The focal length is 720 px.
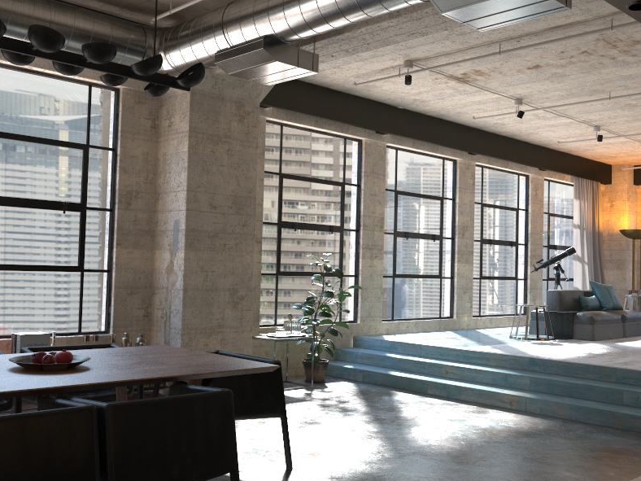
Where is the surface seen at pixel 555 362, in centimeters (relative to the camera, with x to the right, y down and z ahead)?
(248, 129, 771)

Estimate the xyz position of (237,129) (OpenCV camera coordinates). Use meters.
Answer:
(-0.89, -1.18, 7.70)

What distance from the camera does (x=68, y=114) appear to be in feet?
23.1

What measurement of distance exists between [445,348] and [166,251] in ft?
11.6

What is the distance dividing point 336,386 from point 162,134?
3451 mm

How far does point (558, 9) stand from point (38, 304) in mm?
5182

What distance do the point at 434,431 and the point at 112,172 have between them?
4069mm

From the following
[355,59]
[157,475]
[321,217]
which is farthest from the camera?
[321,217]

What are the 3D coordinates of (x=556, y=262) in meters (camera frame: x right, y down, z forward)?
(4.08, 0.38, 12.55)

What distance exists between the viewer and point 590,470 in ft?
16.7

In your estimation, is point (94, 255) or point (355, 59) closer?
point (94, 255)

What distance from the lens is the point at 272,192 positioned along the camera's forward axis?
29.2ft

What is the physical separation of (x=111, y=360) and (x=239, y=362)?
0.78 metres

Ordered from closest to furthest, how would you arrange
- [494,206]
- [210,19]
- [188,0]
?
[210,19] < [188,0] < [494,206]

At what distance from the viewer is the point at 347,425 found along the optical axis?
20.6ft

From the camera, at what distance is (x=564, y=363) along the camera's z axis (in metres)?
7.64

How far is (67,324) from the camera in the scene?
7020mm

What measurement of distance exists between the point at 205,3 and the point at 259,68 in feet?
3.51

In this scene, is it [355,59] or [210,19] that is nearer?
[210,19]

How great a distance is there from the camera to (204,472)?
3.41 m

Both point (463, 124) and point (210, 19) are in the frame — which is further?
point (463, 124)

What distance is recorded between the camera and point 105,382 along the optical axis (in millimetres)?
3591

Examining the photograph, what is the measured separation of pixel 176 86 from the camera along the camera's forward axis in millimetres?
4644
